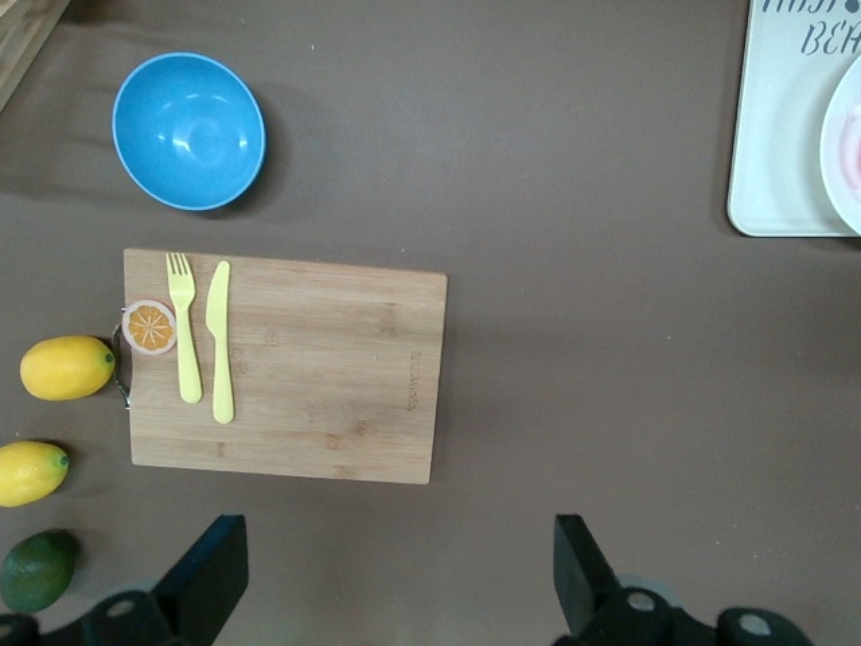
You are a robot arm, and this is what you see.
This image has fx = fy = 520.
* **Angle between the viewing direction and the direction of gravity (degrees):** 11
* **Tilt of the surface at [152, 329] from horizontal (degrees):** 1
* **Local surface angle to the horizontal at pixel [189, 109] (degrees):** 23
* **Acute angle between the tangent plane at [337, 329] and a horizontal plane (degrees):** 0
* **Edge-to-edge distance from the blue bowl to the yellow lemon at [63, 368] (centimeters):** 16.0
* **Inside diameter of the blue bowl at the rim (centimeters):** 12.3
